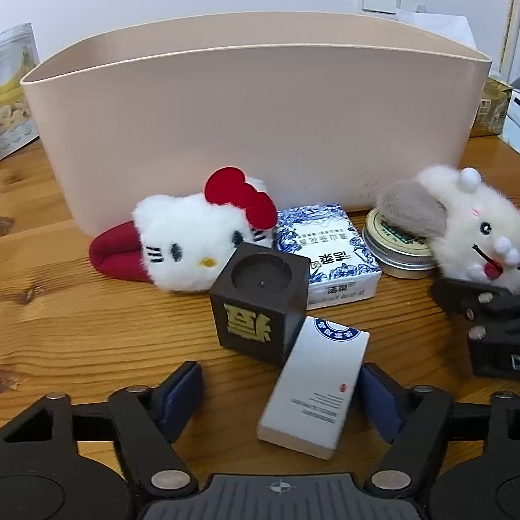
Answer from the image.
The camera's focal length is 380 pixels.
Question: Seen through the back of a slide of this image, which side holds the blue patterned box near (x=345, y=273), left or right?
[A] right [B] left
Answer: B

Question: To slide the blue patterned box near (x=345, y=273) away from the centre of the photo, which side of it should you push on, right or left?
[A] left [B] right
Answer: A

